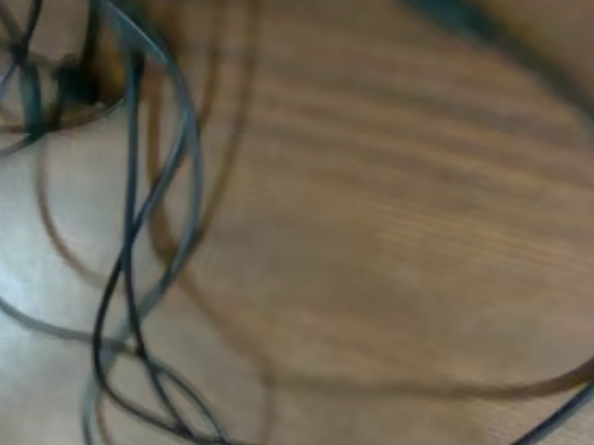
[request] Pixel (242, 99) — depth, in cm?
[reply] ~25.6 cm.
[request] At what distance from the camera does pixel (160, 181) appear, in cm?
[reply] ~27.6 cm.
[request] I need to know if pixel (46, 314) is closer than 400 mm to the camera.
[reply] Yes.
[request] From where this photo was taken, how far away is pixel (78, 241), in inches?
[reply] ~11.7 in.
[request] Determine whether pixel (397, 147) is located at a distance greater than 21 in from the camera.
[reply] No.
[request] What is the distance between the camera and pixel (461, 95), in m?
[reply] ~0.229 m.
